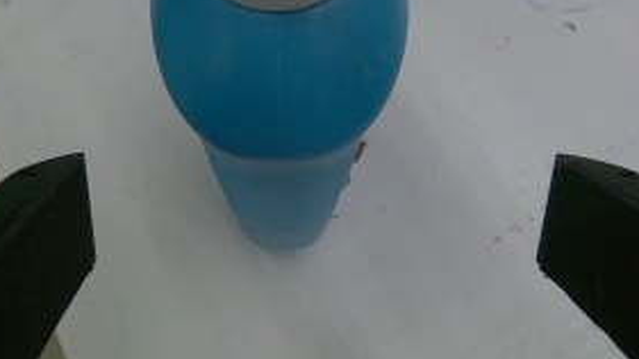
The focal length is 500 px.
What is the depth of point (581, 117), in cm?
26.0
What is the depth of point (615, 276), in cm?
7.8
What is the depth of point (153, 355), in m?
0.229
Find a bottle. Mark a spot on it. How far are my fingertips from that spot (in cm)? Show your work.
Where the fingertips would meet: pixel (306, 173), depth ≈ 11.2 cm
Bottle: pixel (280, 3), depth ≈ 7.8 cm
Forward = object depth - fingertip depth = 7.8 - 11.2 = -3.4 cm
Right of the fingertips ≈ -0.7 cm
Down from the fingertips ≈ -2.9 cm
Distance = √(forward² + right² + down²) = √((-3.4)² + (-0.7)² + (-2.9)²) = 4.5 cm
